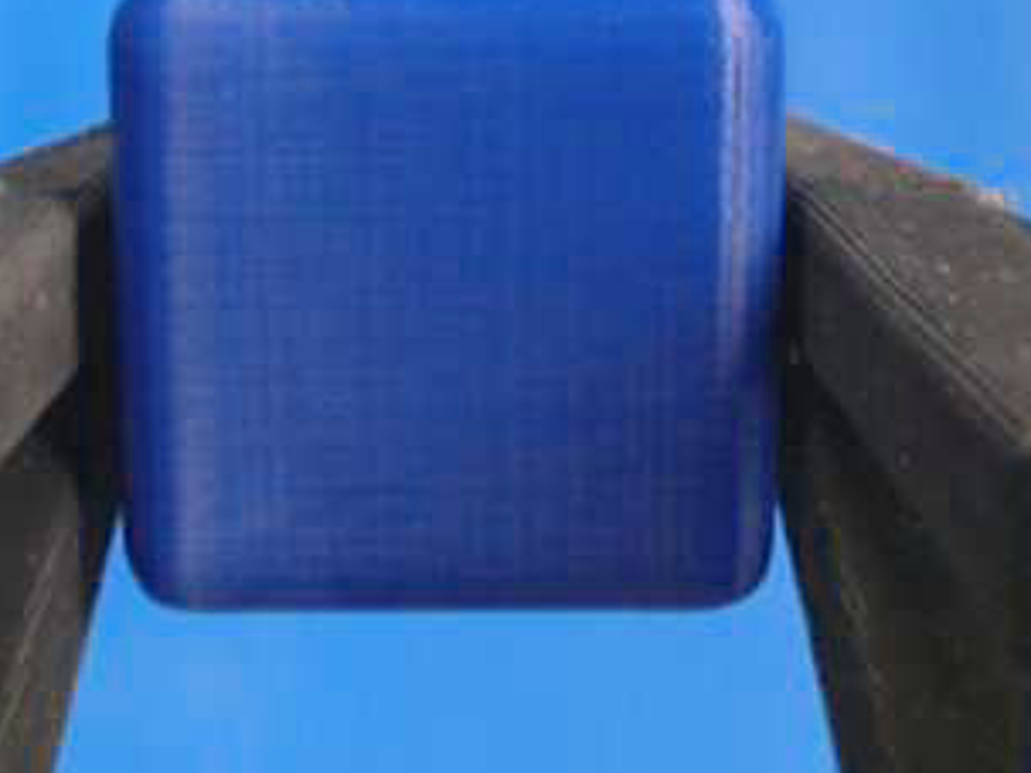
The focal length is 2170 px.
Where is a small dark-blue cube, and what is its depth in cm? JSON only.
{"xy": [450, 250], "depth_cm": 13.1}
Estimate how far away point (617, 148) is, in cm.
13.0
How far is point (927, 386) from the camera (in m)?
0.11
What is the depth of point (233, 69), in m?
0.13
